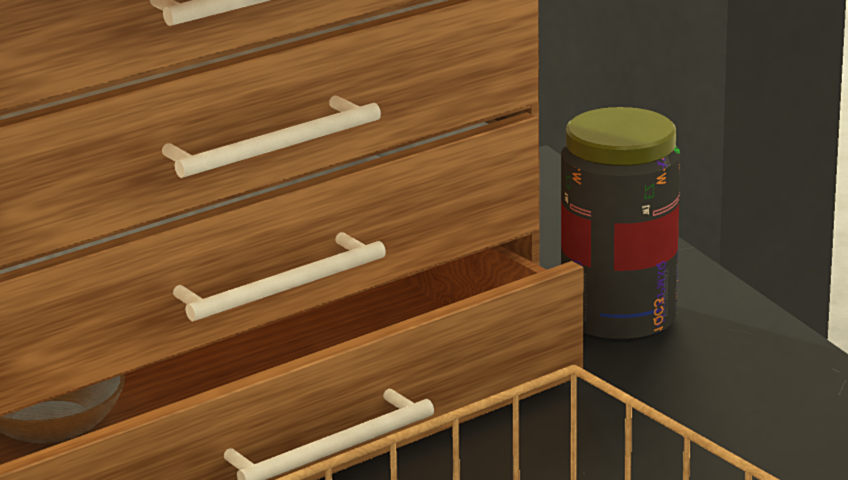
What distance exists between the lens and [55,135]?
1316 millimetres

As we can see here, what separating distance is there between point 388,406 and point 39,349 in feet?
0.792

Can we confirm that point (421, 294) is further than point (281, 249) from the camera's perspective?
Yes

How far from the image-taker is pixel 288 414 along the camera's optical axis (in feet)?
4.690

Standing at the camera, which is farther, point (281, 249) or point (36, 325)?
point (281, 249)

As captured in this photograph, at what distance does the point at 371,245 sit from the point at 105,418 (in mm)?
234

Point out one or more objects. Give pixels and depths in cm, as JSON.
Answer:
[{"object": "jar", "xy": [622, 220], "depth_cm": 159.6}]

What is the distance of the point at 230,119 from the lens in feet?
4.553

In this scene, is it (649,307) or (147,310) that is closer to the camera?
(147,310)

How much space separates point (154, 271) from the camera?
1390 mm

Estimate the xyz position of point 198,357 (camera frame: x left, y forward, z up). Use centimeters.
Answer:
(15.9, 161.6, -8.3)

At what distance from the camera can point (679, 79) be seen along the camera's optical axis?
9.568ft

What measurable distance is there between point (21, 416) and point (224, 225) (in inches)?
9.10

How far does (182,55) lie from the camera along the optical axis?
1.351 meters

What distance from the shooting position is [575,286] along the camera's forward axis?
1.548 m

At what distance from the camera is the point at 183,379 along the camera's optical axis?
1.587 meters

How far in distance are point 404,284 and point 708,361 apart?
0.243m

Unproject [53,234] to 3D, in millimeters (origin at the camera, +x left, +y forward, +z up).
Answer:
(216, 1338, 3)
